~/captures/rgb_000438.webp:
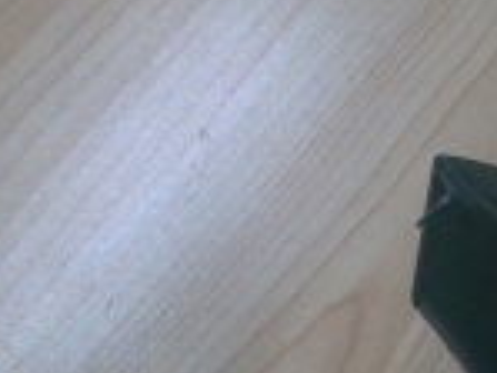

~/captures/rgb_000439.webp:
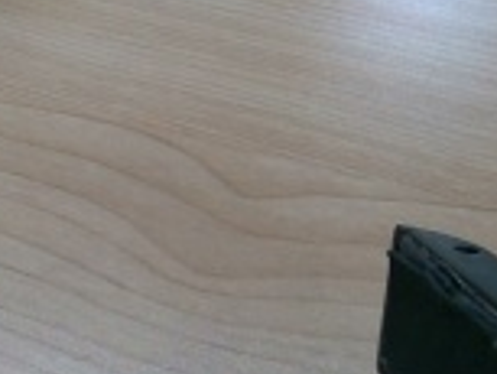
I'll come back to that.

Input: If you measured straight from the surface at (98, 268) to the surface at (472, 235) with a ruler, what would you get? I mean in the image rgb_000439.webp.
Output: 3.4 inches.
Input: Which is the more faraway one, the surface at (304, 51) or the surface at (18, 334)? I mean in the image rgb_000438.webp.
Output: The surface at (304, 51).
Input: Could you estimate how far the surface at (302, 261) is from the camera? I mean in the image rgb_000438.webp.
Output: 6.9 inches.
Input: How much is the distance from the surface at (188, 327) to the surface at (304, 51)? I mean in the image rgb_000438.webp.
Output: 3.3 inches.
